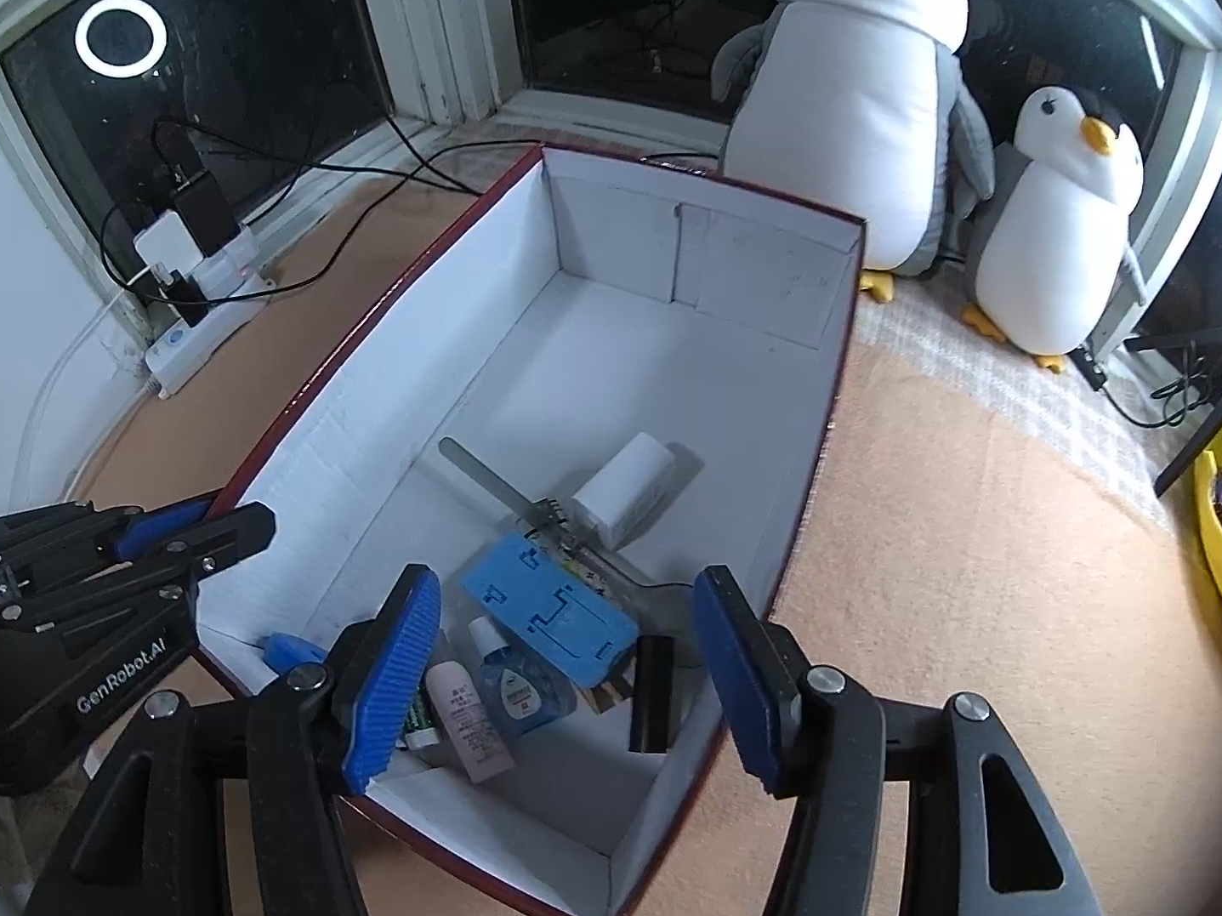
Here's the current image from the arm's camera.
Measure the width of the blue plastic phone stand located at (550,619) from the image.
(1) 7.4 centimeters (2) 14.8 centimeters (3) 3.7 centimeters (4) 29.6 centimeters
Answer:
3
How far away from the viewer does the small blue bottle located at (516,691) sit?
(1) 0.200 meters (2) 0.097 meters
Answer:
1
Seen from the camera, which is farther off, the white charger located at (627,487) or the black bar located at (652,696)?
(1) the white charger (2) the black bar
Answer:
1
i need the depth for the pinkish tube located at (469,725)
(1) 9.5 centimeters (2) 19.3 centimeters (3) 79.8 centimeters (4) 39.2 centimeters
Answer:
2
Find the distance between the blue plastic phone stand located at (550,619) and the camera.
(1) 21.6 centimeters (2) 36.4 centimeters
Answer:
1
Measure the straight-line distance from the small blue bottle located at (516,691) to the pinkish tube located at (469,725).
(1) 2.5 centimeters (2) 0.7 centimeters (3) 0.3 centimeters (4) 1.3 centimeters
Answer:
1
